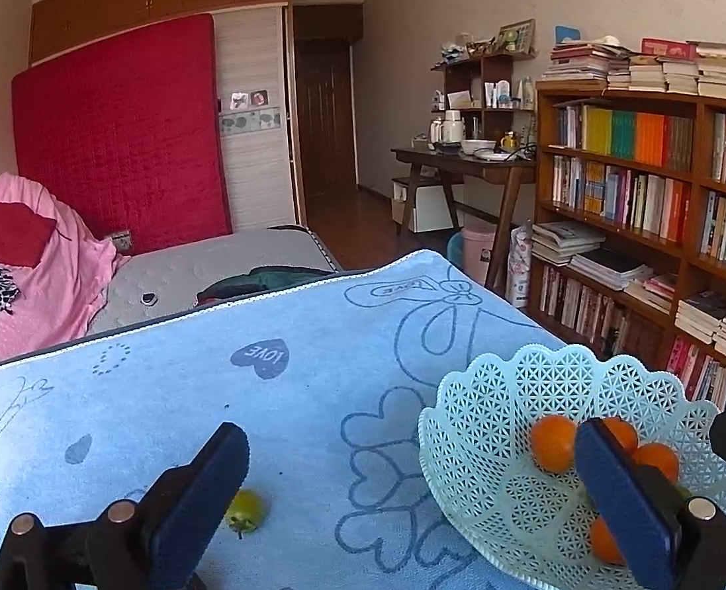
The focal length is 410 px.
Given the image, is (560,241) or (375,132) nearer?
(560,241)

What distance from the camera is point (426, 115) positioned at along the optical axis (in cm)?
319.1

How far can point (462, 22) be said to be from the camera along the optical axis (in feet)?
7.66

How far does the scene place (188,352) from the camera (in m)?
0.44

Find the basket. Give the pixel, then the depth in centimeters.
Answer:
(482, 401), 27.1 centimeters

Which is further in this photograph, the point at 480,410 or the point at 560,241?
the point at 560,241

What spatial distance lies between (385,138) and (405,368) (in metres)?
4.23

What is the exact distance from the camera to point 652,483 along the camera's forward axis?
0.07 metres

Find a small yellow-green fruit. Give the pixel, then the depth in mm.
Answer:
[247, 510], 221 mm

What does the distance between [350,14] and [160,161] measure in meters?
3.22

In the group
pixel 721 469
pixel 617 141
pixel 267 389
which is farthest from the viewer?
pixel 617 141

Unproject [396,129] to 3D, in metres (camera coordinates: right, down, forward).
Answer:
(0.304, -1.683, 3.895)

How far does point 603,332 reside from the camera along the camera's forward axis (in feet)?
4.87

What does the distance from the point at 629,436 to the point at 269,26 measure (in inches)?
140.52

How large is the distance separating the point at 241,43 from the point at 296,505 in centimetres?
342.9

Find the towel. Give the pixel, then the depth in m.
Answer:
(151,388), 0.376 m

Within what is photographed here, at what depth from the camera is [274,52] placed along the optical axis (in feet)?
9.47

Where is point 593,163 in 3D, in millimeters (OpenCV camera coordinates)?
(909, -540, 1385)

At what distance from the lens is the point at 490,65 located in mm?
1940

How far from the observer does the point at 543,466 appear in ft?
0.77
